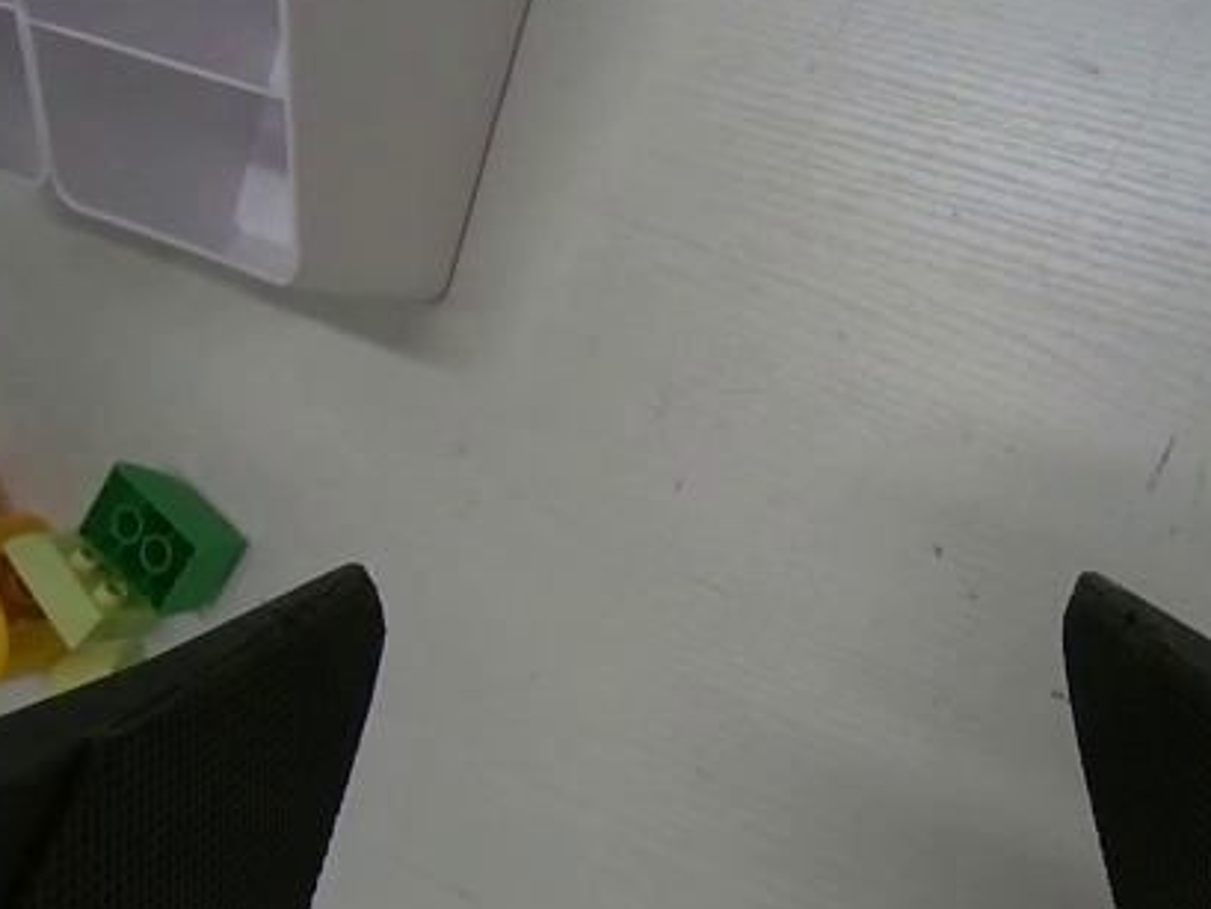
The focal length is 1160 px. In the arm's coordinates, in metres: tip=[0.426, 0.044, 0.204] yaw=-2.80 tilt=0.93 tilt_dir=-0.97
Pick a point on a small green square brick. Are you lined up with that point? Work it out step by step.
Small green square brick: pixel (158, 534)
Where the gripper would land if lowered straight down: (959, 530)
Gap right in the picture ≈ -0.272 m
Gap up in the picture ≈ -0.008 m
Picture right, in the arm's axes = (cos(yaw), sin(yaw)) = (cos(-2.80), sin(-2.80)) = (-0.942, -0.335)
Picture up, in the arm's axes = (-sin(yaw), cos(yaw)) = (0.335, -0.942)
Move = gap right × picture right + gap up × picture up = -0.272 × (-0.942, -0.335) + (-0.008) × (0.335, -0.942) = (0.254, 0.099) m
Target = tip + move = (0.426, 0.044) + (0.254, 0.099) = (0.680, 0.143) m
Distance to move = √(0.254² + 0.099²) = 0.273 m
Lined up (within 0.02 m)? 0.273 ≥ 0.02, so no
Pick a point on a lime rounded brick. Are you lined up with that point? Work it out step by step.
Lime rounded brick: pixel (93, 608)
Where the gripper would land if lowered straight down: (959, 530)
Gap right in the picture ≈ -0.291 m
Gap up in the picture ≈ -0.034 m
Picture right, in the arm's axes = (cos(yaw), sin(yaw)) = (cos(-2.80), sin(-2.80)) = (-0.942, -0.335)
Picture up, in the arm's axes = (-sin(yaw), cos(yaw)) = (0.335, -0.942)
Move = gap right × picture right + gap up × picture up = -0.291 × (-0.942, -0.335) + (-0.034) × (0.335, -0.942) = (0.263, 0.130) m
Target = tip + move = (0.426, 0.044) + (0.263, 0.130) = (0.689, 0.174) m
Distance to move = √(0.263² + 0.130²) = 0.293 m
Lined up (within 0.02 m)? 0.293 ≥ 0.02, so no
